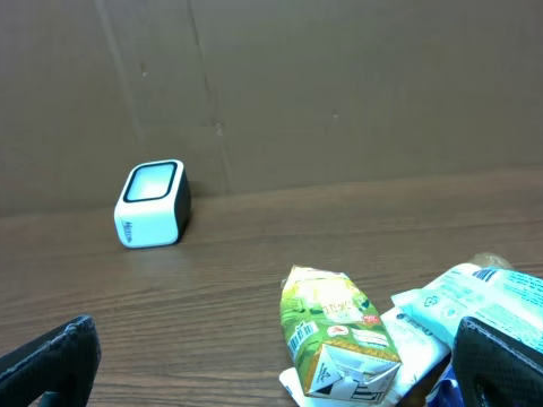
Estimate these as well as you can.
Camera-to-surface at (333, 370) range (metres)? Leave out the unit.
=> 0.227
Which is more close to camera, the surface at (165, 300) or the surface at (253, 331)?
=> surface at (253, 331)
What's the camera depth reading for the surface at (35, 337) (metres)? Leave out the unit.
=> 0.392
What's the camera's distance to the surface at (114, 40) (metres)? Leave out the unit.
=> 0.571
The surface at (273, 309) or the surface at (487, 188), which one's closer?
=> surface at (273, 309)
